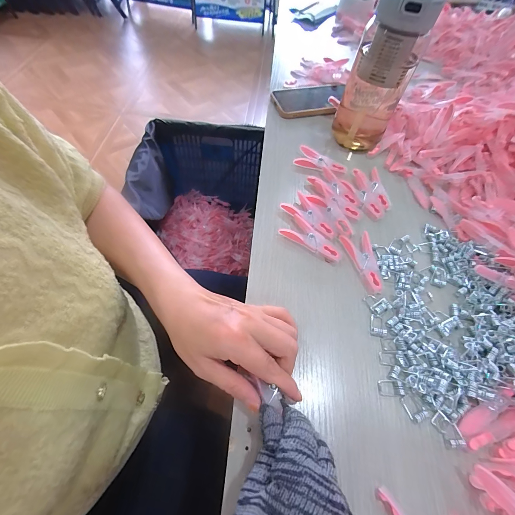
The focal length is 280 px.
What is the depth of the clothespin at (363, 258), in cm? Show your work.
Edges: (362, 233), (380, 292)
Physical size: about 7.3 cm
Size in the image = sqrt((380 - 362)^2 + (292 - 233)^2) = 62 px
Depth = focal length * physical size / size in the image = 280 * 7.3 / 62 = 33.0 cm
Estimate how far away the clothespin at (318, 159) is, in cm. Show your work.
Edges: (300, 149), (346, 171)
Physical size: about 7.7 cm
Size in the image = sqrt((346 - 300)^2 + (171 - 149)^2) = 51 px
Depth = focal length * physical size / size in the image = 280 * 7.7 / 51 = 42.3 cm
